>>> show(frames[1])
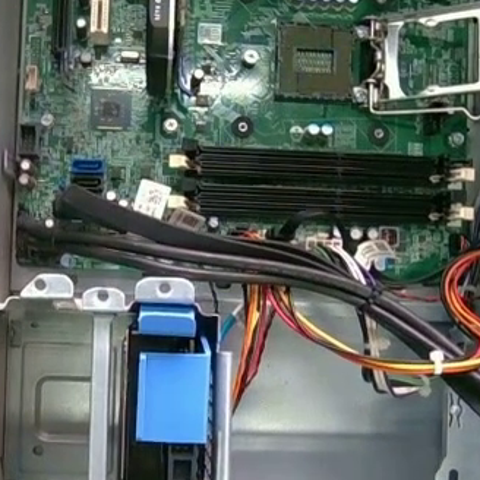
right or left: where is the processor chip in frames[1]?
right
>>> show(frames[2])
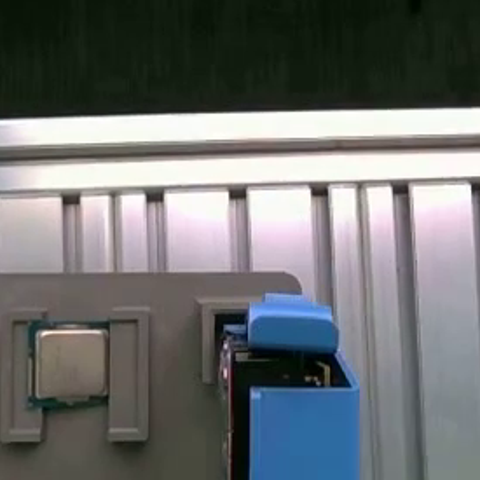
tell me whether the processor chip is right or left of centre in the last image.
left
